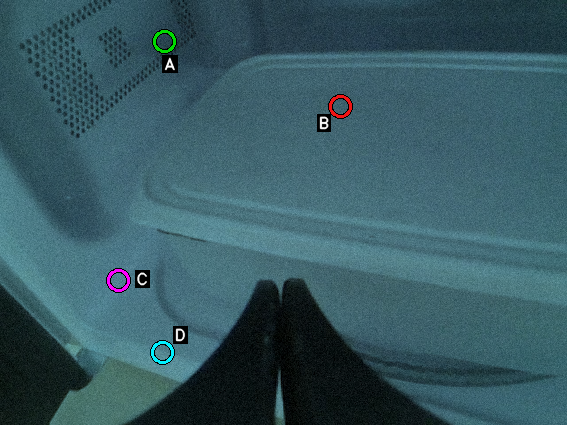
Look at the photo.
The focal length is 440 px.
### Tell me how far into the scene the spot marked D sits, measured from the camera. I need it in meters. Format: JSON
{"answer_m": 0.217}

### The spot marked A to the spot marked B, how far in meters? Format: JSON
{"answer_m": 0.158}

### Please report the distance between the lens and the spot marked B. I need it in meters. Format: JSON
{"answer_m": 0.218}

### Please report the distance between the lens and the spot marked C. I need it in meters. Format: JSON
{"answer_m": 0.247}

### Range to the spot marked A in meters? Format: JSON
{"answer_m": 0.309}

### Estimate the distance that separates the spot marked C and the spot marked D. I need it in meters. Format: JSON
{"answer_m": 0.054}

